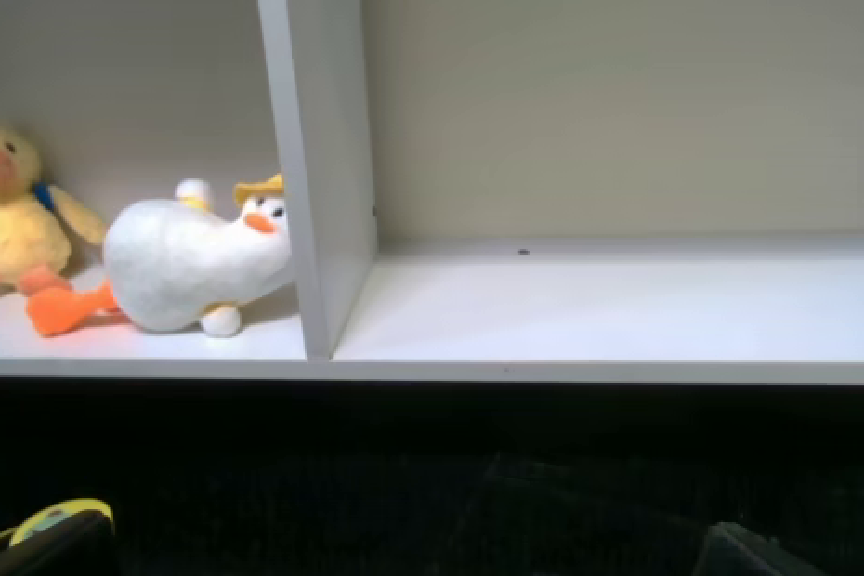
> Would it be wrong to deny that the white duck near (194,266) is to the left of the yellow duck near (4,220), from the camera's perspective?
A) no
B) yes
A) no
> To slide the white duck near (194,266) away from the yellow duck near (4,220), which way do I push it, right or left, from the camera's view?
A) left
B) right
B) right
